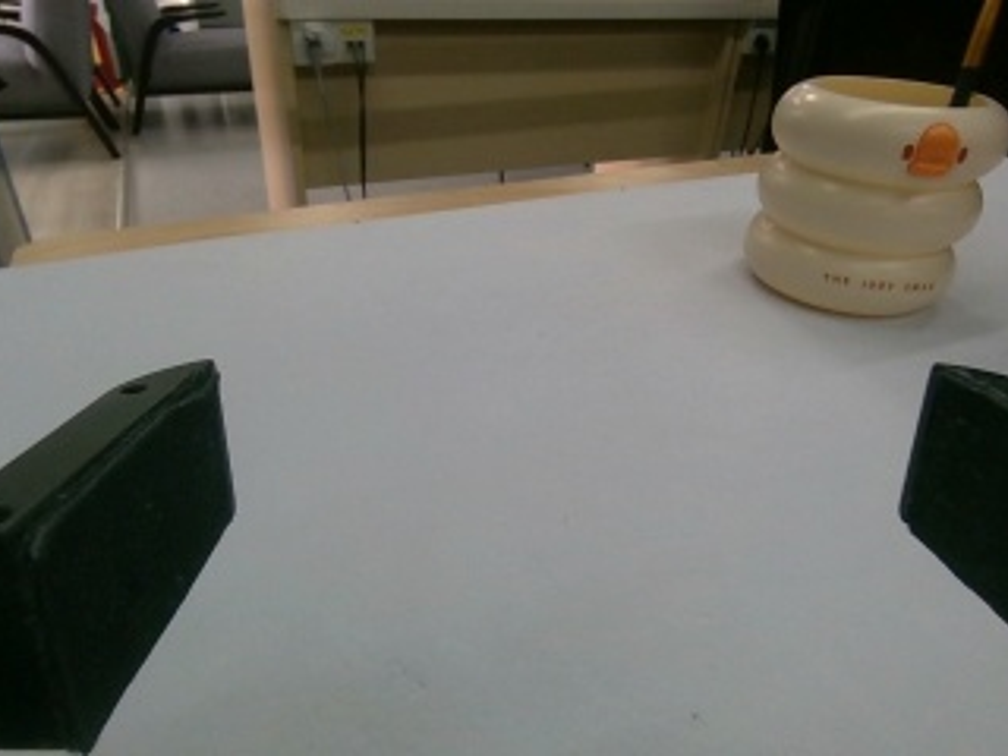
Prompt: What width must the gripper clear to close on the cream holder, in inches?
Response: about 4.0 in

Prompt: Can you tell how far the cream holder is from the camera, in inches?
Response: about 11.8 in

